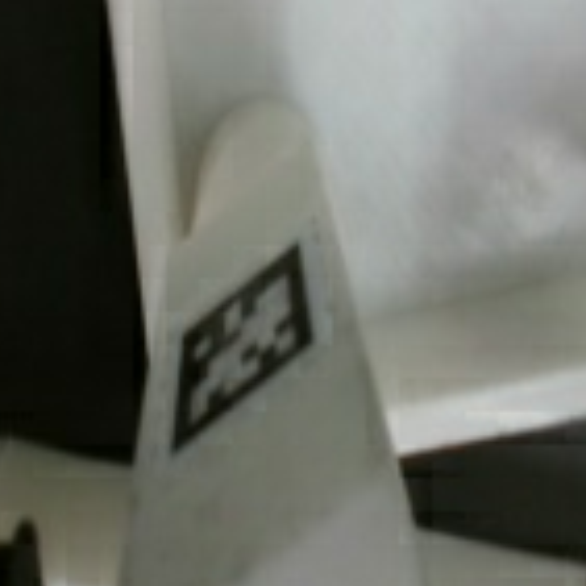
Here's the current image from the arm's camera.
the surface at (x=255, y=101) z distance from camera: 15 centimetres
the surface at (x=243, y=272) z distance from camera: 10 centimetres
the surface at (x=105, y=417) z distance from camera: 17 centimetres
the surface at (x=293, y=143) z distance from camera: 15 centimetres
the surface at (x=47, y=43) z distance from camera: 15 centimetres
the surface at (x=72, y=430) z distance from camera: 17 centimetres
